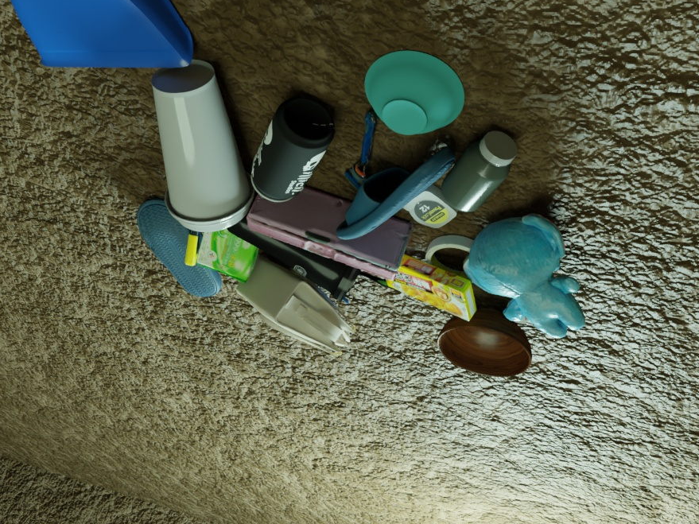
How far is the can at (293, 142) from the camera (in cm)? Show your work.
Endpoints: (316, 100), (266, 199)
Actual span ≈ 14.8 cm
Span in the image = √((316 − 266)² + (199 − 100)²) = 111 px
Focal length ≈ 730 px
Depth = focal length × actual span / span in the image = 730 × 14.8 / 111 = 97.3 cm
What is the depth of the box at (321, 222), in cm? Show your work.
Endpoints: (254, 199), (405, 253)
Actual span ≈ 23.2 cm
Span in the image = √((405 − 254)² + (253 − 199)²) = 160 px
Depth = focal length × actual span / span in the image = 730 × 23.2 / 160 = 105.8 cm
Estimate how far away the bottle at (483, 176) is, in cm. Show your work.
Endpoints: (508, 134), (453, 208)
Actual span ≈ 11.4 cm
Span in the image = √((508 − 453)² + (208 − 134)²) = 92 px
Depth = focal length × actual span / span in the image = 730 × 11.4 / 92 = 90.5 cm
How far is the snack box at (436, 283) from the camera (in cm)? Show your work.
Endpoints: (386, 280), (472, 317)
Actual span ≈ 14.2 cm
Span in the image = √((472 − 386)² + (317 − 280)²) = 94 px
Depth = focal length × actual span / span in the image = 730 × 14.2 / 94 = 110.3 cm
